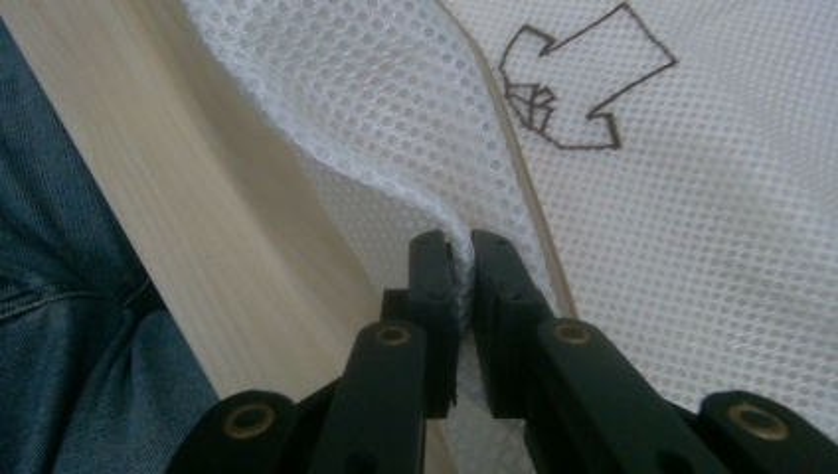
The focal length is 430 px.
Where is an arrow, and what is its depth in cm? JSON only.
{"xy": [568, 76], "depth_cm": 16.6}
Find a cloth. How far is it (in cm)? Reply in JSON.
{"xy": [105, 390], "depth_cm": 19.8}
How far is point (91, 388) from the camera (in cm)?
19.8
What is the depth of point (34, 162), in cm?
21.6
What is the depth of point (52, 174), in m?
0.218
